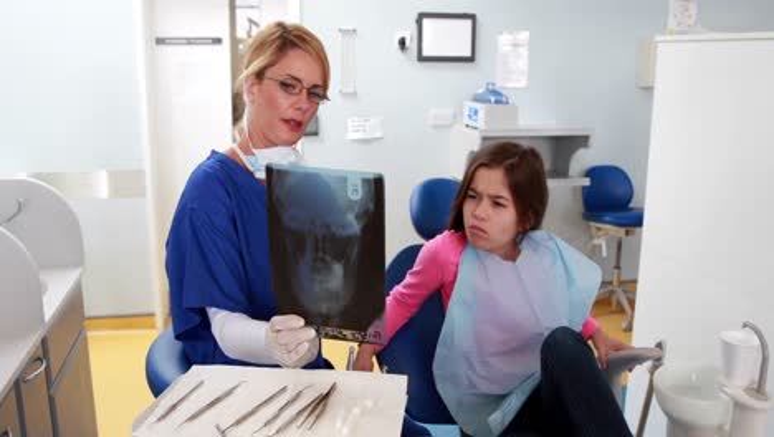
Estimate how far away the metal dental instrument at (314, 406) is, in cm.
88.4
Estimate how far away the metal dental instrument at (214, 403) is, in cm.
87.5
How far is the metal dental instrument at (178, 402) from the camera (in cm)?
87.2
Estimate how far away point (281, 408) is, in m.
0.88
